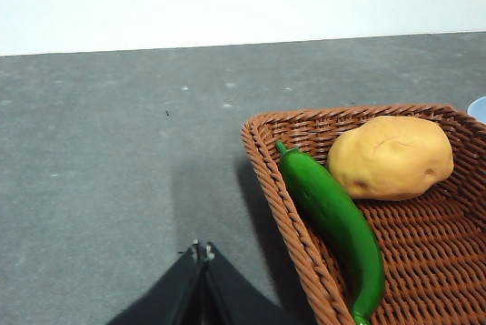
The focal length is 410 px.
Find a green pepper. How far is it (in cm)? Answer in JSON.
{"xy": [321, 198], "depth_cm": 29.2}
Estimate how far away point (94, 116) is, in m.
0.50
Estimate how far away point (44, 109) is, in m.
0.52
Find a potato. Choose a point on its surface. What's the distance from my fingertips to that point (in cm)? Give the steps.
Where the fingertips would meet: pixel (202, 256), depth ~ 13.3 cm
Potato: pixel (390, 158), depth ~ 29.5 cm
Forward = object depth - fingertip depth = 29.5 - 13.3 = 16.2 cm
Right of the fingertips ~ 13.4 cm
Down from the fingertips ~ -3.7 cm
Total distance = sqrt(forward**2 + right**2 + down**2) = sqrt(16.2**2 + 13.4**2 + (-3.7)**2) = 21.3 cm
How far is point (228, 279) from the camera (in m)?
0.10
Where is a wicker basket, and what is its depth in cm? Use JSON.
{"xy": [430, 235], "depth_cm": 29.8}
